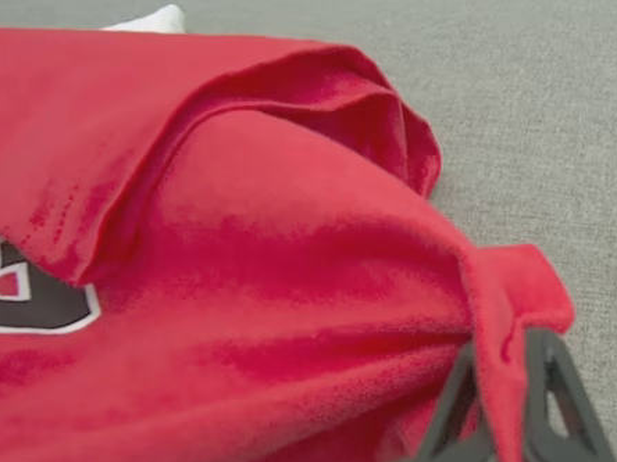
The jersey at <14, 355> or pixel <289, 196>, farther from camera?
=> jersey at <14, 355>
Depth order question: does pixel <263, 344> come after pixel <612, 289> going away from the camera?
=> no
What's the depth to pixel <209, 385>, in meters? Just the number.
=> 0.152
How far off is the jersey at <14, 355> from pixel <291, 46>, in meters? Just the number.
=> 0.103
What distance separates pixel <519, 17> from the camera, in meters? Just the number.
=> 0.342
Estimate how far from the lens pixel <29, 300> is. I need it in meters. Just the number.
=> 0.193
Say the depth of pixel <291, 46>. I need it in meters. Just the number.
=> 0.196
